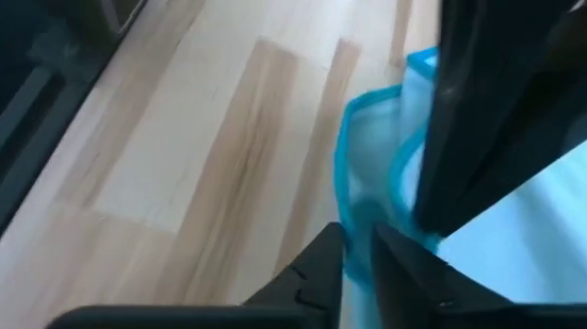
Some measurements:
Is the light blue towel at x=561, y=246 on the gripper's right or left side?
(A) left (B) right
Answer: B
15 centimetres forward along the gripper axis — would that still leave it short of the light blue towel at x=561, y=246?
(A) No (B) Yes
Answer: A
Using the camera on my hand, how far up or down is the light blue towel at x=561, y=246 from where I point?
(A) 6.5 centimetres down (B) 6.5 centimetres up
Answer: A
